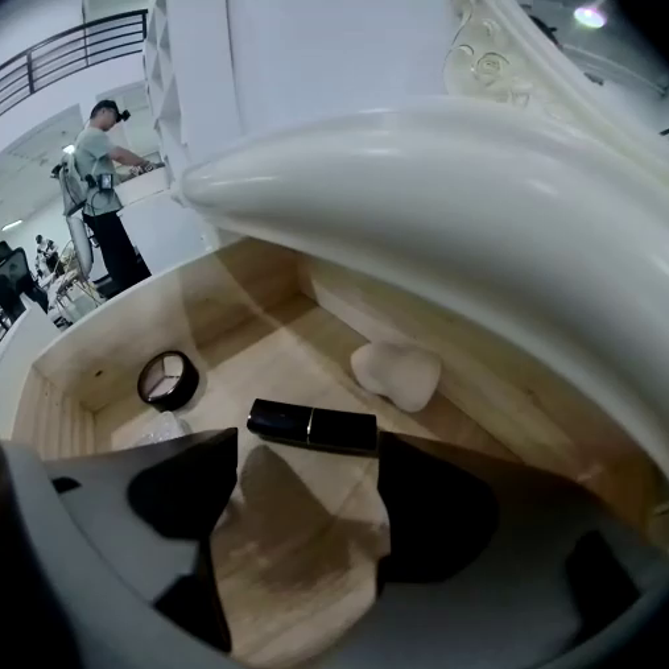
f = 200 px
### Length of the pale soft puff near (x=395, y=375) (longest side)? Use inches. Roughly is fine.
2

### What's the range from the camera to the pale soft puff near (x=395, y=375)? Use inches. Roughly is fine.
5

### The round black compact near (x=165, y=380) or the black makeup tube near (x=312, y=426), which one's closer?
black makeup tube

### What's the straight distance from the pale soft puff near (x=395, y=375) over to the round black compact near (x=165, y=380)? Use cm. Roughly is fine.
17

